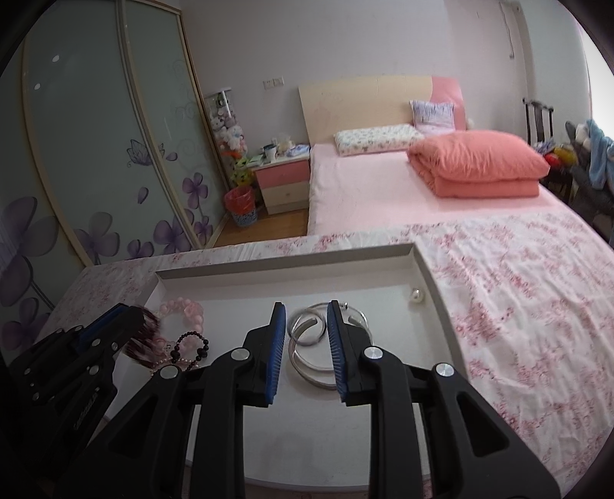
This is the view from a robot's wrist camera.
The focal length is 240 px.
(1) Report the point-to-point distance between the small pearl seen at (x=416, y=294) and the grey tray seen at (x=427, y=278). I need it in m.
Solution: Somewhere around 0.019 meters.
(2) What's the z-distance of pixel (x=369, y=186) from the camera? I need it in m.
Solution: Roughly 1.126 meters from the viewpoint.
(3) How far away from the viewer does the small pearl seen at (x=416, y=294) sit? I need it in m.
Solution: 0.201 meters, roughly.
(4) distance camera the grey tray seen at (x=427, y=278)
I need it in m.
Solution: Approximately 0.193 meters.
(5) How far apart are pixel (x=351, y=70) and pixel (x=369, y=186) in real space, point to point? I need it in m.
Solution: It comes to 1.283 meters.
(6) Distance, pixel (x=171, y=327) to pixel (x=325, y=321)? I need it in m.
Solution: Looks like 0.178 meters.
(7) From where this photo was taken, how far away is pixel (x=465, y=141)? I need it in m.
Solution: 0.840 meters or so.
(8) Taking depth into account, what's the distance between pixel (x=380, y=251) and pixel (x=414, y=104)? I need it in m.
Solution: Around 1.969 meters, point to point.
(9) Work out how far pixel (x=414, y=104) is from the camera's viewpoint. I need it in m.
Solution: 1.556 meters.
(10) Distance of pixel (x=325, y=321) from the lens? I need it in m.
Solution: Roughly 0.209 meters from the viewpoint.
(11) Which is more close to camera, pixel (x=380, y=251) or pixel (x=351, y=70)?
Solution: Pixel (x=380, y=251) is nearer.
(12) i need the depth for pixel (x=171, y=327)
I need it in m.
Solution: The camera is 0.232 meters from pixel (x=171, y=327).
